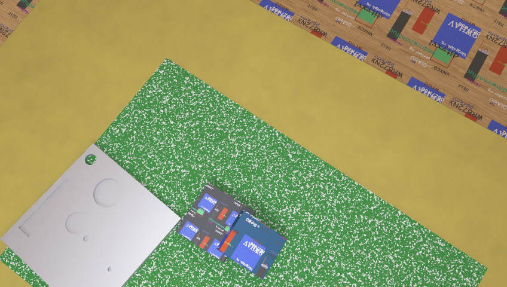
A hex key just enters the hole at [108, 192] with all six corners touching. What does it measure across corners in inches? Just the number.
1.9
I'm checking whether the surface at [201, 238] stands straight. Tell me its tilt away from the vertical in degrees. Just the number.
90
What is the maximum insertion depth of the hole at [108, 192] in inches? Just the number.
0.2
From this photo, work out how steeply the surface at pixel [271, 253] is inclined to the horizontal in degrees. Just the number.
18
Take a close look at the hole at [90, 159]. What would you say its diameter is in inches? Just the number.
0.8
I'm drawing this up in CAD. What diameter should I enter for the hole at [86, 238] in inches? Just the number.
0.4
